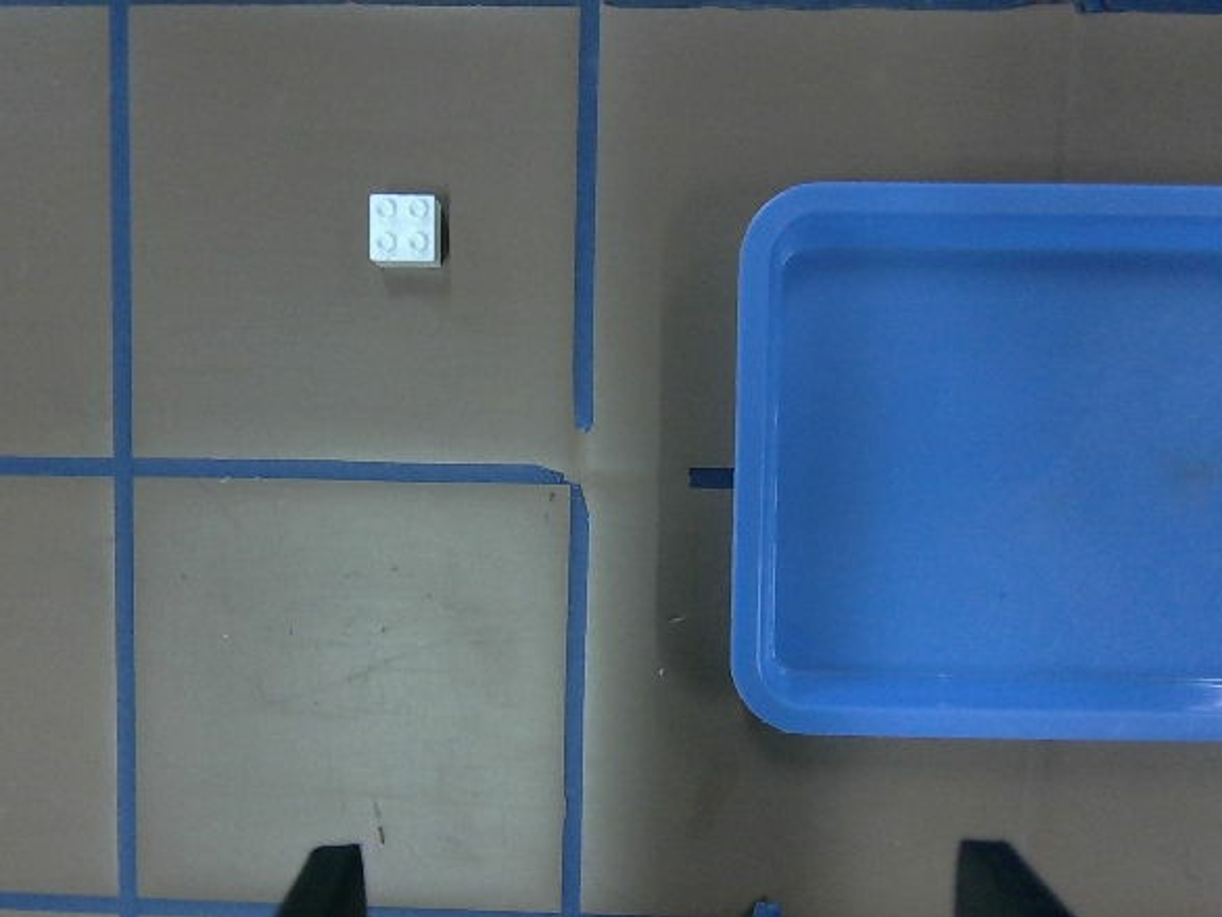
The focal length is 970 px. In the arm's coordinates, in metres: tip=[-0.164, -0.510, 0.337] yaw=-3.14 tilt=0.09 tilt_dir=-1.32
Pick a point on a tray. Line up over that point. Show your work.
Tray: at (995, 464)
Spot straight below the gripper: (634, 596)
Offset right in the image ≈ 0.185 m
Offset up in the image ≈ 0.065 m
Image right, in the arm's axes = (cos(yaw), sin(yaw)) = (cos(-3.14), sin(-3.14)) = (-1.000, -0.002)
Image up, in the arm's axes = (-sin(yaw), cos(yaw)) = (0.002, -1.000)
Move = offset right × image right + offset up × image up = 0.185 × (-1.000, -0.002) + 0.065 × (0.002, -1.000) = (-0.185, -0.065) m
Goal = tip + move = (-0.164, -0.510) + (-0.185, -0.065) = (-0.349, -0.575) m
Length of the move = √((-0.185)² + (-0.065)²) = 0.196 m
Lined up already (within 0.02 m)? 0.196 ≥ 0.02, so no
